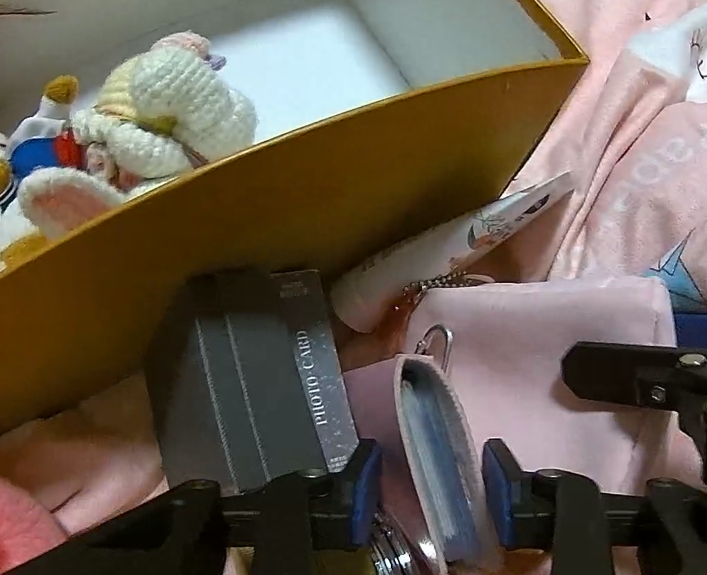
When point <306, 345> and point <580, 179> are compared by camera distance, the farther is point <580, 179>.
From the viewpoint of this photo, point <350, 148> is 14.8 cm away.
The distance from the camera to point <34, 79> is 26.4 cm.
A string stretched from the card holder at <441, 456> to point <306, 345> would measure 6.3 cm.
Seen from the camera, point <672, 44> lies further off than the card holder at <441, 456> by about 10.6 cm.
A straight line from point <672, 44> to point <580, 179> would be 13.8 cm long.
